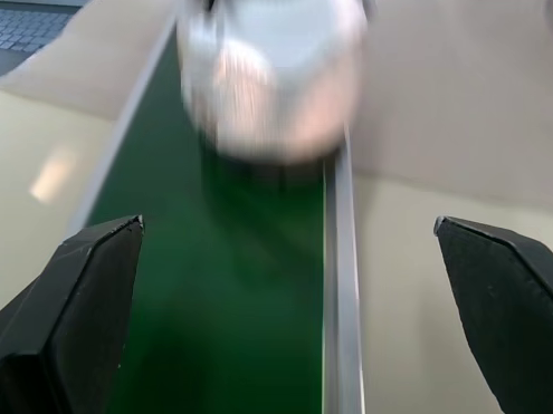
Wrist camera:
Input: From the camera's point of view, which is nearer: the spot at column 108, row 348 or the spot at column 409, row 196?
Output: spot at column 108, row 348
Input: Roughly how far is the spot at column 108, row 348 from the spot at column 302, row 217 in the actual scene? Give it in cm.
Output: 7.9
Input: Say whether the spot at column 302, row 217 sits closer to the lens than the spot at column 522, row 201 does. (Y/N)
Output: Y.
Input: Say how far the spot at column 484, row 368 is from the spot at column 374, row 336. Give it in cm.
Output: 8.0
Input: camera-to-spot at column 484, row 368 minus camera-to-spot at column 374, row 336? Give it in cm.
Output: -7.9
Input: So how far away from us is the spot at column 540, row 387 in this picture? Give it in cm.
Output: 7.0
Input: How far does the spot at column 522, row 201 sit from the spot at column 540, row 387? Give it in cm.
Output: 16.9
